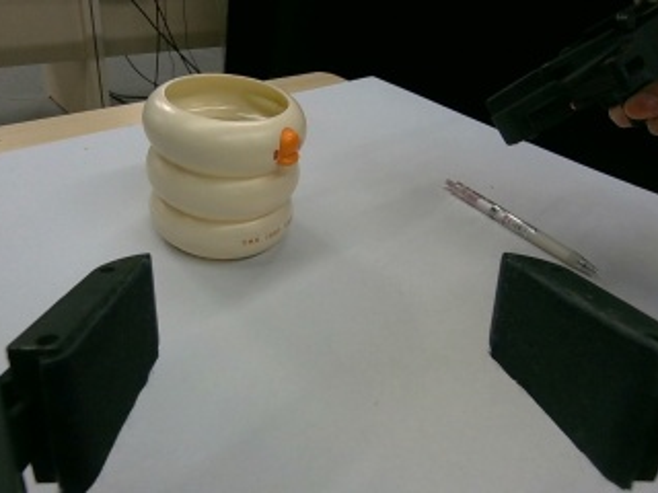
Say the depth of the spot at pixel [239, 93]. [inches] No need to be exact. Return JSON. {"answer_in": 12}
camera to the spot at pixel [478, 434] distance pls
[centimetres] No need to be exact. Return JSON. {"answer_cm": 24}
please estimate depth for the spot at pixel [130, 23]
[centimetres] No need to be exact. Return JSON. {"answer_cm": 165}
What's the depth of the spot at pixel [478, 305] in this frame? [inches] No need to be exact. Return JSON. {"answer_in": 12}
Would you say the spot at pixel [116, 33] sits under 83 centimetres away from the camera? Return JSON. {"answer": false}
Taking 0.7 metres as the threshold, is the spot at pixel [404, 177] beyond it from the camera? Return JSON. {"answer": false}
